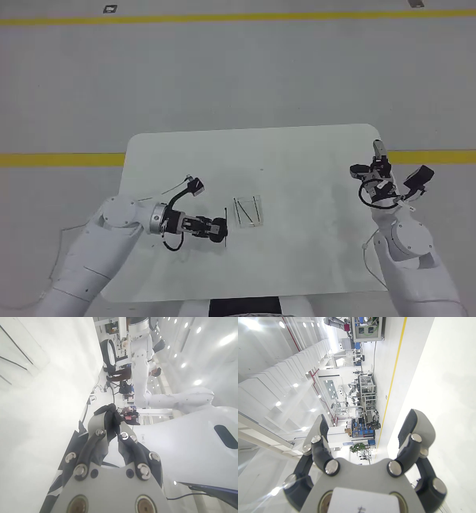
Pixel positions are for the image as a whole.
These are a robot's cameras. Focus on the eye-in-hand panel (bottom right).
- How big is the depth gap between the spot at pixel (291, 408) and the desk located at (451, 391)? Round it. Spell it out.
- three hundred seventy-one centimetres
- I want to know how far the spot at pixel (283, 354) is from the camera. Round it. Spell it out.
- three hundred ninety-four centimetres
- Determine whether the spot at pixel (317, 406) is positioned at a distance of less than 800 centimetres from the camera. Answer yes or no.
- yes
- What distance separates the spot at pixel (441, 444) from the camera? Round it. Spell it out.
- twenty-five centimetres
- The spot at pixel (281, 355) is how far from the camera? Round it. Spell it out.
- three hundred eighty-three centimetres
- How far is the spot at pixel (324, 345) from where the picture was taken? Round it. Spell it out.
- five hundred forty-six centimetres
